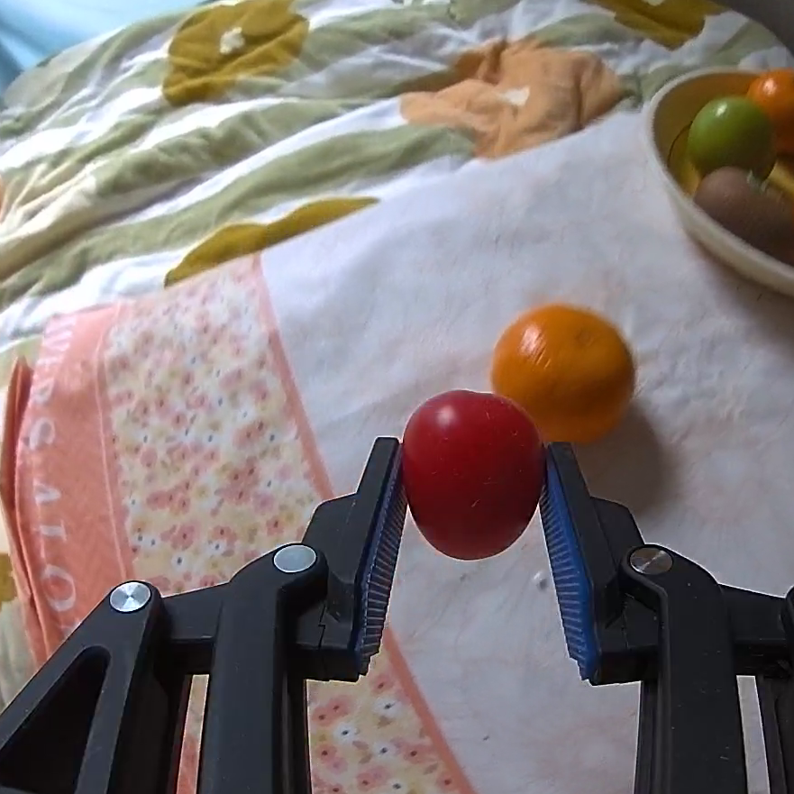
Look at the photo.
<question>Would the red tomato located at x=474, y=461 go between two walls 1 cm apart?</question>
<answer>No.</answer>
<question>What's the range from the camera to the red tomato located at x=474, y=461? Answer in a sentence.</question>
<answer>The camera is separated from the red tomato located at x=474, y=461 by 10.0 cm.</answer>
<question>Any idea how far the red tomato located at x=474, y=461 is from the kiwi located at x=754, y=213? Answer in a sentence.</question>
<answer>In the real scene, the red tomato located at x=474, y=461 and the kiwi located at x=754, y=213 are separated by 20.8 cm, point to point.</answer>
